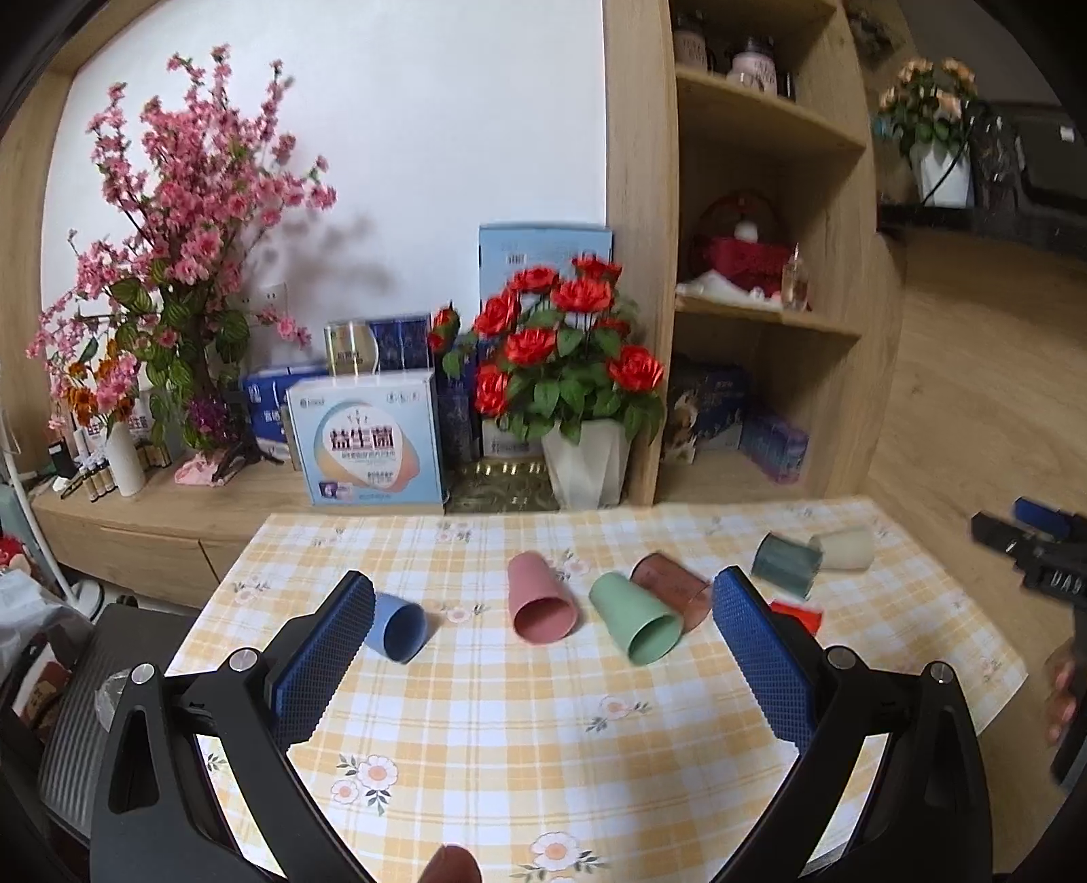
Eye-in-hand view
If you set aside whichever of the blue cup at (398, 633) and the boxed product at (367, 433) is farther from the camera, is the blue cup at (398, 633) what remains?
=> yes
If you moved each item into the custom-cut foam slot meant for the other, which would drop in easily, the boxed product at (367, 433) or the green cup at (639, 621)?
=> the green cup
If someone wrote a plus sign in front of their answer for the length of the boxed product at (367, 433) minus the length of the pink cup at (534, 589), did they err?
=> no
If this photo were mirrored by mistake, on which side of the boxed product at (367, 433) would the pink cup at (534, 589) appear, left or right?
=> left
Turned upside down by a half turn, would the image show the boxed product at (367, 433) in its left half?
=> no
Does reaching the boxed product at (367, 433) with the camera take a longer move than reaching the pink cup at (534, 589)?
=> yes
